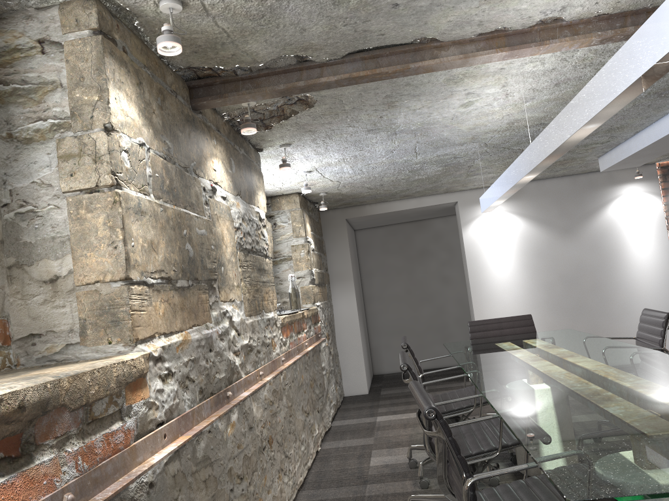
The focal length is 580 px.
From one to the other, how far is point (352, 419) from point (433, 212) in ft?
9.88

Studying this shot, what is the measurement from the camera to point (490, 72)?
2842 millimetres

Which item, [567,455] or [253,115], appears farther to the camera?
[253,115]

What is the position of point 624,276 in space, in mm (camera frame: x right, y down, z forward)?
(3169, 282, 6336)

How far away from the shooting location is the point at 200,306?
2.26 metres

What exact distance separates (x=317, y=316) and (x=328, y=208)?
1.76 m

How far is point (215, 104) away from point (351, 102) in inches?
31.0

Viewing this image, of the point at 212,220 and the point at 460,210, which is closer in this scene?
the point at 212,220

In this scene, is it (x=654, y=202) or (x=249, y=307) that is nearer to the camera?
(x=249, y=307)

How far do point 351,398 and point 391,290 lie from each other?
1996mm

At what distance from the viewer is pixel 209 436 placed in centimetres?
212

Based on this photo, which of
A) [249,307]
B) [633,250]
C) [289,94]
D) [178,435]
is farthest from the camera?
[633,250]

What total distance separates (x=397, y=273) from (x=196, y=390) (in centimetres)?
603

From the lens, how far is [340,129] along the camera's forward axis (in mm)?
3494

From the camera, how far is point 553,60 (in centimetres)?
279

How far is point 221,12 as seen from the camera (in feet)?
6.33

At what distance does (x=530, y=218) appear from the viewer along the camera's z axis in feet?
21.3

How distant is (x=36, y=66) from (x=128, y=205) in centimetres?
51

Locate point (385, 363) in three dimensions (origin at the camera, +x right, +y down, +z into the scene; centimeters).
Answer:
(70, 155, 790)

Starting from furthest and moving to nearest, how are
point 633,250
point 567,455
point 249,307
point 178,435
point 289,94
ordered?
1. point 633,250
2. point 249,307
3. point 289,94
4. point 178,435
5. point 567,455

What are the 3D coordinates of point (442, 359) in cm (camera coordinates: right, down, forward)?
(146, 148, 782)

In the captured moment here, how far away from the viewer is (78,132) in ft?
5.65

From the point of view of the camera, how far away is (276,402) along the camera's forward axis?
325 cm
